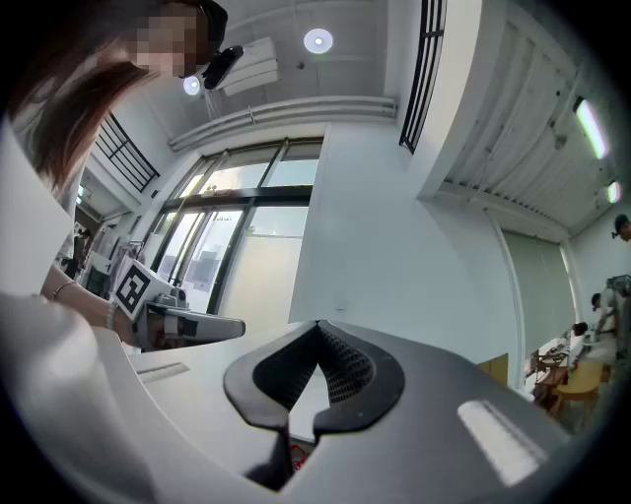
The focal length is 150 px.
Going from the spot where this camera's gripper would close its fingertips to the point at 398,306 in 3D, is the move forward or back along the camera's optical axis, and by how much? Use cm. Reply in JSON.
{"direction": "forward", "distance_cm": 90.2}

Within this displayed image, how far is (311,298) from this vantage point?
3.682ft

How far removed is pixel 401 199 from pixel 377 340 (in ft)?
5.859

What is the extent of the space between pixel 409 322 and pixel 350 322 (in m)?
0.461

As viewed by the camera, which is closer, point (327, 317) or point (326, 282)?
point (327, 317)

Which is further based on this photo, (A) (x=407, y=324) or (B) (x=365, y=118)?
(B) (x=365, y=118)

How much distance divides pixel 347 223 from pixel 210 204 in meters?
2.525

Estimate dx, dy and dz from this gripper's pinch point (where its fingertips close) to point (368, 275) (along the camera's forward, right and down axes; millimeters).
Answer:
(1050, 432, 184)

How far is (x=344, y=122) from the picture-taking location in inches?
108.02

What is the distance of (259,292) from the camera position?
1540mm

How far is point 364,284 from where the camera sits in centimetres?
112.5

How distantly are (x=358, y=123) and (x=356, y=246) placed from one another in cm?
309.1

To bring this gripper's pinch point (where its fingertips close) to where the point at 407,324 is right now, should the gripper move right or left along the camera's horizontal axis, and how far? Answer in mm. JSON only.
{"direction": "right", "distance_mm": 698}

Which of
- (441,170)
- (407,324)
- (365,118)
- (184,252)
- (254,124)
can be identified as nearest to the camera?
(407,324)

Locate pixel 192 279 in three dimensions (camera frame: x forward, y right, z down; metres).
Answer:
(1.715, -1.741, 0.469)

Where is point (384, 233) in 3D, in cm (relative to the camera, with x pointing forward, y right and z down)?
(131.5, 63.7, -11.5)

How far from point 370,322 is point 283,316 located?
0.840 m

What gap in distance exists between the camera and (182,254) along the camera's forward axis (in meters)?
1.925

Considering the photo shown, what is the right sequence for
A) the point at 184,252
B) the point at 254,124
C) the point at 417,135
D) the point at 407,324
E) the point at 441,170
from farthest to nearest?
the point at 254,124 > the point at 184,252 > the point at 417,135 > the point at 441,170 > the point at 407,324

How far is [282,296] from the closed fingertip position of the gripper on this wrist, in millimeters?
1499

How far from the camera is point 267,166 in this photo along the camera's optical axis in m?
2.612

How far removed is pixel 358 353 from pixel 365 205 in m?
1.592

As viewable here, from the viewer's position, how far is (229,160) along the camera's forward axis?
11.211 ft

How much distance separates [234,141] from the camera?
352.3 centimetres

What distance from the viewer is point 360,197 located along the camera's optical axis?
61.36 inches

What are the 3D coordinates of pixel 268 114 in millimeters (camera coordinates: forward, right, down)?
(2842, -1164, -3242)

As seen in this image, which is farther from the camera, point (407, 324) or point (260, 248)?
point (260, 248)
